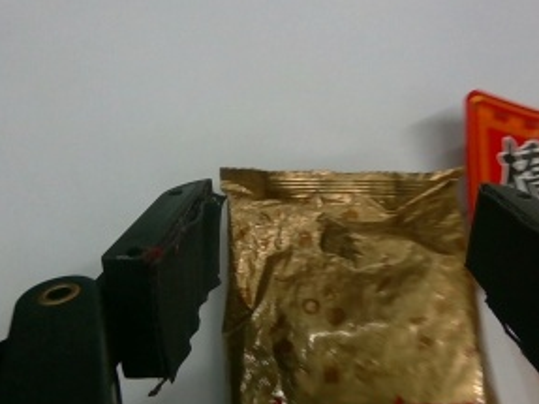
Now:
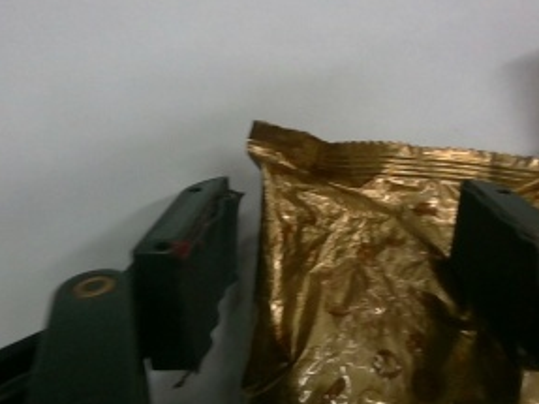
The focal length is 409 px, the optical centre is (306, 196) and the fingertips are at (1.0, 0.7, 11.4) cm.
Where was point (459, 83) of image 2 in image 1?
[379, 139]
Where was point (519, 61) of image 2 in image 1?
[422, 122]
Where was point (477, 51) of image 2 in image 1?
[393, 117]
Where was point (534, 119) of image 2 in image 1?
[433, 160]
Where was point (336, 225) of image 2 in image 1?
[283, 228]
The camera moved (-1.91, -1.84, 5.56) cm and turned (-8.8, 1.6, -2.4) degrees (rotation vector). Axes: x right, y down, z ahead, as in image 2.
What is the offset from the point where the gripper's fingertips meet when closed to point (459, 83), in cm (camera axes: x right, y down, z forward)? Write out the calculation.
Same point in image 1: (379, 139)
Lens distortion: small
Corrected for the turn = (379, 139) rotated by (8.8, -1.6, 2.4) degrees = (373, 76)
Disparity in x = 373 - 459 = -86 px
Pixels from centre = 373 - 306 = 67 px
Depth = (focal length * move right - pixels from centre * move ahead) / disparity = (409 * (-1.91) - 67 * 5.56) / (-86) = (-781.19 - 372.52) / (-86) = -1153.71 / (-86) = 13.4 cm
Right of the camera = (x - centre x) * depth / focal length = (459 - 306) * 13.4 / 409 = 5.0 cm
Down from the camera = (y - centre y) * depth / focal length = (83 - 196) * 13.4 / 409 = -3.7 cm
From the fingertips = (right, down, depth) - fingertips = (5.0, -3.7, 13.4) - (1.0, 0.7, 11.4) = (4.0, -4.4, 2.0) cm
Between the fingers? no
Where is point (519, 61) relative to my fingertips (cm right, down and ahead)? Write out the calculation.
Same point in image 1: (422, 122)
Lens distortion: small
Corrected for the turn = (422, 122) rotated by (8.8, -1.6, 2.4) degrees = (419, 61)
Disparity in x = 419 - 519 = -100 px
Pixels from centre = 419 - 306 = 113 px
Depth = (focal length * move right - pixels from centre * move ahead) / disparity = (409 * (-1.91) - 113 * 5.56) / (-100) = (-781.19 - 628.28) / (-100) = -1409.47 / (-100) = 14.1 cm
Right of the camera = (x - centre x) * depth / focal length = (519 - 306) * 14.1 / 409 = 7.3 cm
Down from the camera = (y - centre y) * depth / focal length = (61 - 196) * 14.1 / 409 = -4.7 cm
From the fingertips = (right, down, depth) - fingertips = (7.3, -4.7, 14.1) - (1.0, 0.7, 11.4) = (6.3, -5.4, 2.7) cm
Between the fingers? no
